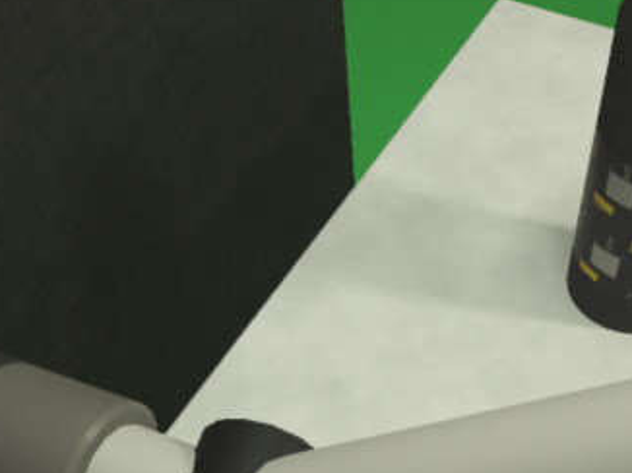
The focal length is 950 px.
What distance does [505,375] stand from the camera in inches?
25.13

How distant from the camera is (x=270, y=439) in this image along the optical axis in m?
0.428

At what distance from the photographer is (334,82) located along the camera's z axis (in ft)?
3.658

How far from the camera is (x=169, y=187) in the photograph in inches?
35.03

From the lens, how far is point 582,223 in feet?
2.047

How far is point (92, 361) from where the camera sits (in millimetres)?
879
